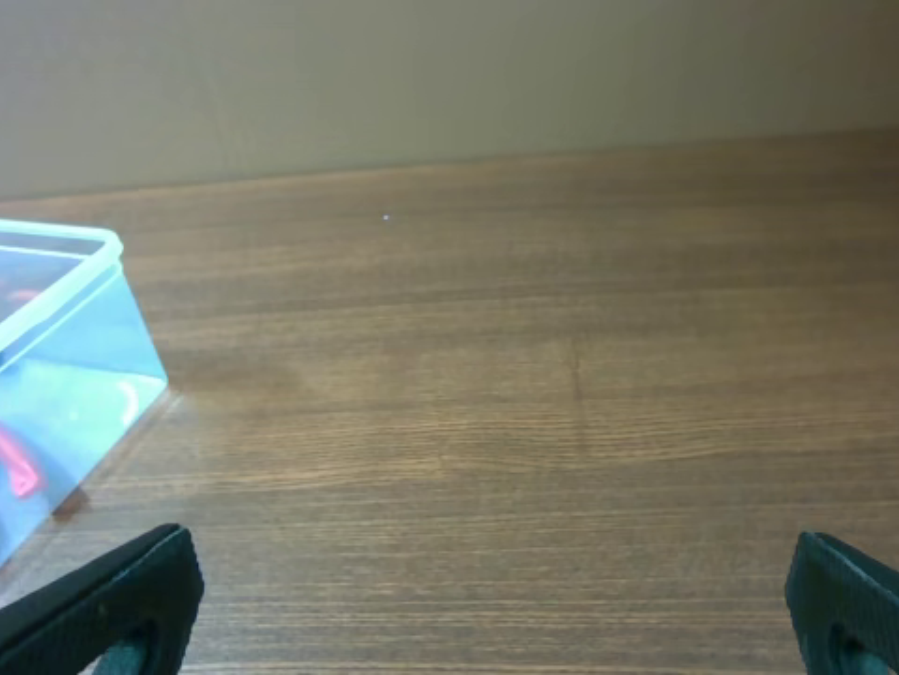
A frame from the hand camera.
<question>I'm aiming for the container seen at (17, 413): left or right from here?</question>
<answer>left</answer>
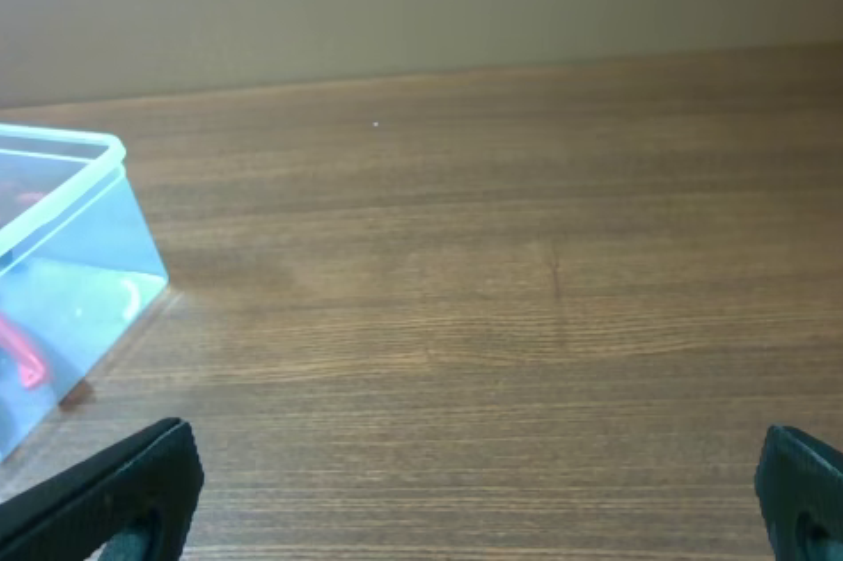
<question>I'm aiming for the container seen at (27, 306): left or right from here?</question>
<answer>left</answer>
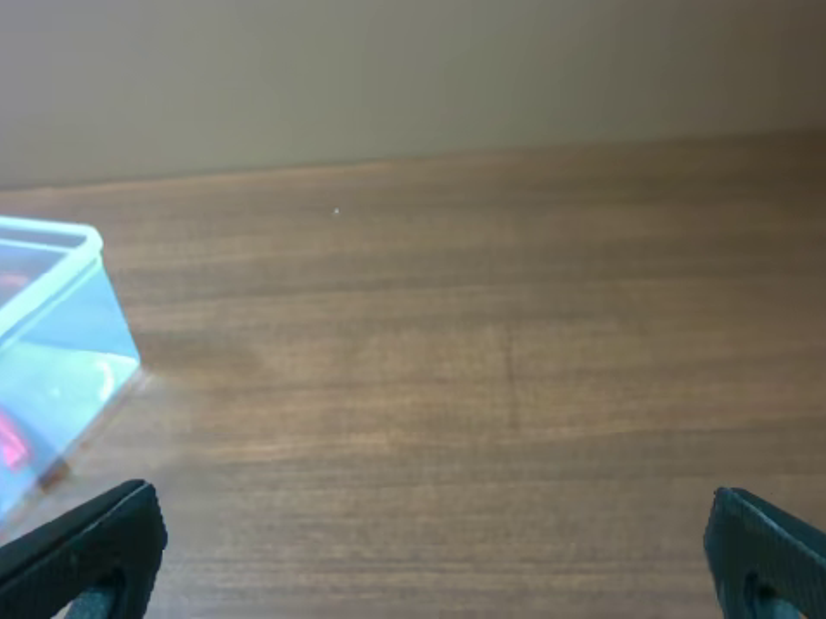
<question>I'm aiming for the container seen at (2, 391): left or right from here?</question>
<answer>left</answer>
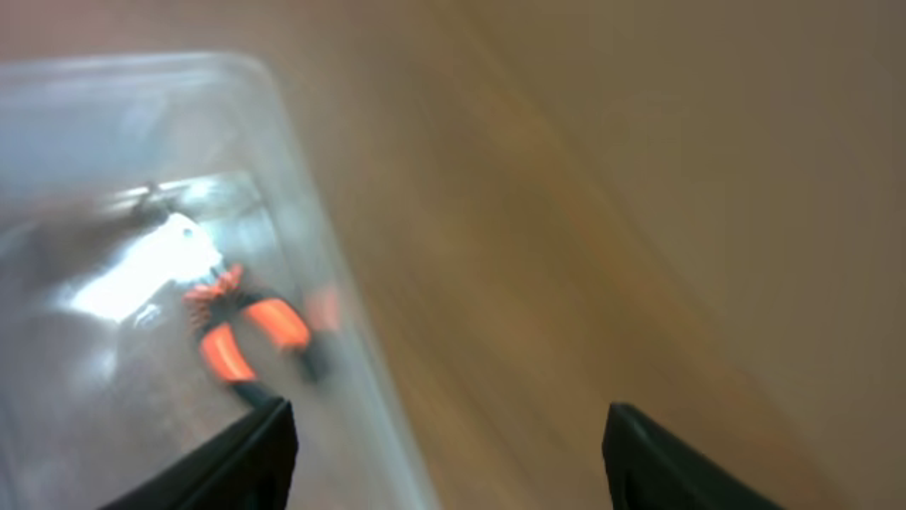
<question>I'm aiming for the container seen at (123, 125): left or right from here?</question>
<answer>left</answer>
